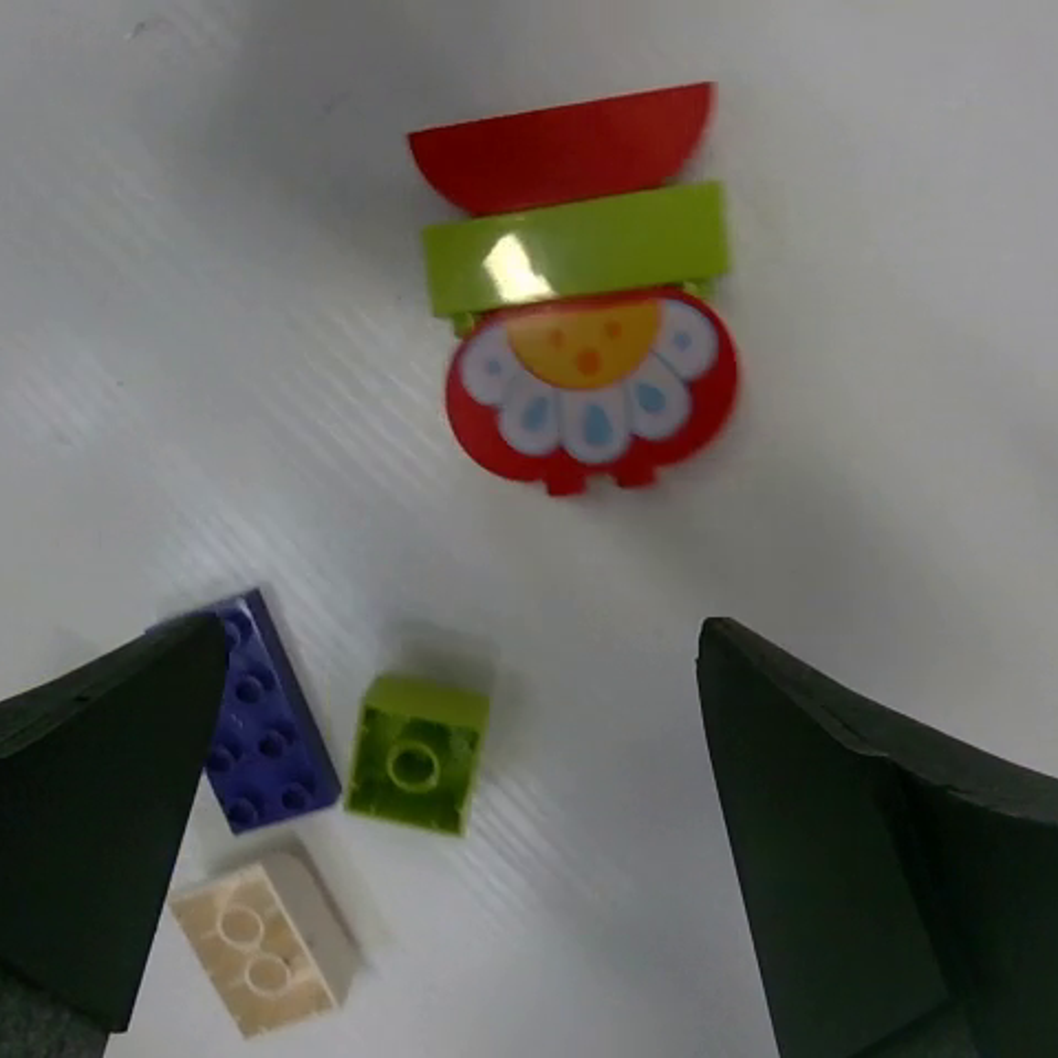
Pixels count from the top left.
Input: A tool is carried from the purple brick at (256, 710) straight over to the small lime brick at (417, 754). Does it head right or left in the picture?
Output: Right.
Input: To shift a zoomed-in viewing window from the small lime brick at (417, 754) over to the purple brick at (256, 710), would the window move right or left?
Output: Left.
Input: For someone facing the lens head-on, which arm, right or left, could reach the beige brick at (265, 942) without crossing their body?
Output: Right.
